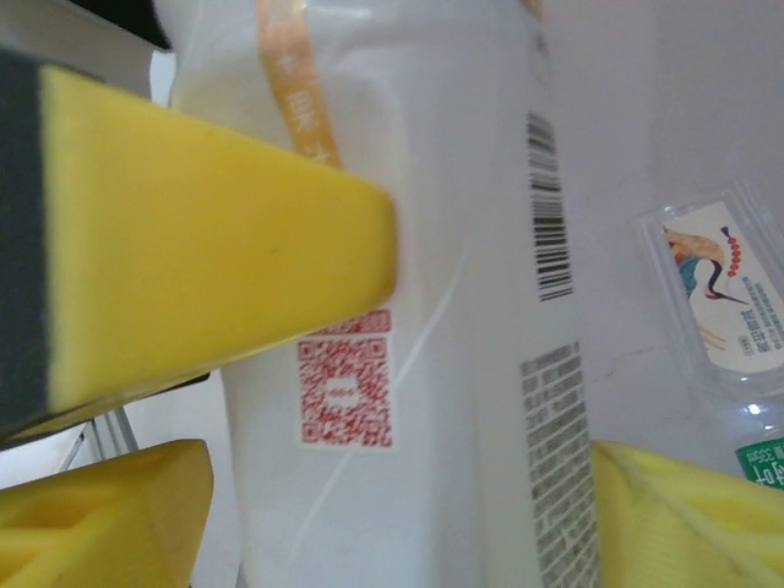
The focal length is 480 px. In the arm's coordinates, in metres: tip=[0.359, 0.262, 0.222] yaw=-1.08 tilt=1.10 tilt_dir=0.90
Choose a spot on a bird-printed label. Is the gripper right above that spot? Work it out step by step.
Bird-printed label: at (736, 305)
Where the gripper would land: (396, 466)
Offset right in the picture ~ 0.064 m
Offset up in the picture ~ 0.076 m
Picture right, in the arm's axes = (cos(yaw), sin(yaw)) = (cos(-1.08), sin(-1.08)) = (0.471, -0.882)
Picture up, in the arm's axes = (-sin(yaw), cos(yaw)) = (0.882, 0.471)
Move = offset right * picture right + offset up * picture up = 0.064 * (0.471, -0.882) + 0.076 * (0.882, 0.471) = (0.097, -0.021) m
Goal = tip + move = (0.359, 0.262) + (0.097, -0.021) = (0.456, 0.241) m
Distance to move = sqrt(0.097**2 + (-0.021)**2) = 0.099 m
Lined up (within 0.02 m)? 0.099 >= 0.02, so no
